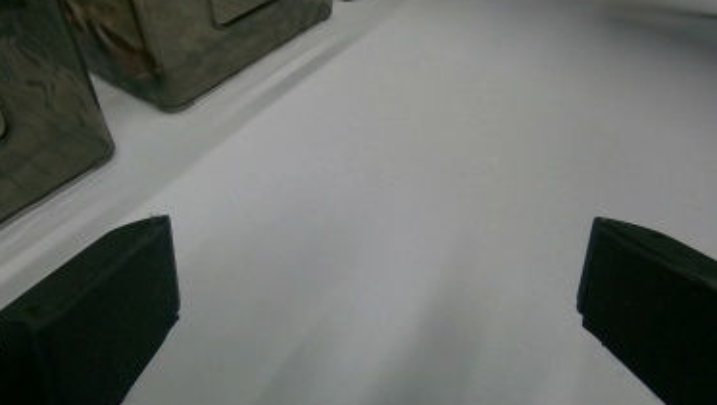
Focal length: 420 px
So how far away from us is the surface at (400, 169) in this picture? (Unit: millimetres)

203 mm

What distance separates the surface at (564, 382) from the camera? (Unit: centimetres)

14.5 cm

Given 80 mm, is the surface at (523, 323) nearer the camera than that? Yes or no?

no

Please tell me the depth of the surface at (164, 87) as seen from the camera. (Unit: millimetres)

195 mm

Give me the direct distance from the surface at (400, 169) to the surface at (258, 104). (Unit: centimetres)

8.4 cm

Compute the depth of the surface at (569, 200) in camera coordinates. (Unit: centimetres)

20.4 cm

